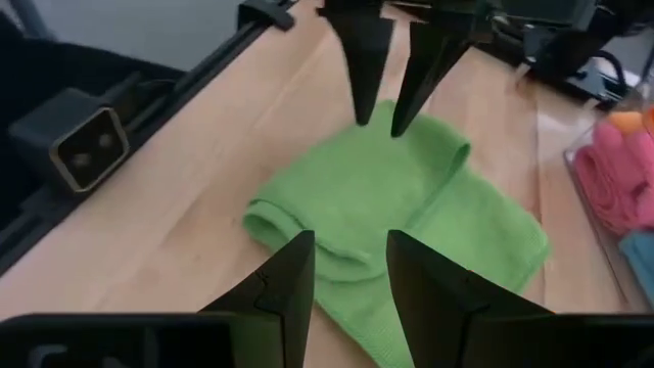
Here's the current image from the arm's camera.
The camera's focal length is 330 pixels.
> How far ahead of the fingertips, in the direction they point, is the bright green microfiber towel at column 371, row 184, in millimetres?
~166 millimetres
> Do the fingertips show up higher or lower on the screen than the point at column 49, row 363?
higher
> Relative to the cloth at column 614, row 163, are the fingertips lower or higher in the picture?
lower
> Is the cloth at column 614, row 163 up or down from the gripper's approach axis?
down
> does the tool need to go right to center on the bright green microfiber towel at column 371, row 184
yes
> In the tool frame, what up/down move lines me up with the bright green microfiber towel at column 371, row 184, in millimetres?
down by 42 millimetres
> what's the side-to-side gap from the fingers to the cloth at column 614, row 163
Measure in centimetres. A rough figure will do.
right by 27 centimetres
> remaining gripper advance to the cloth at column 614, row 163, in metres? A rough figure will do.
~0.21 metres
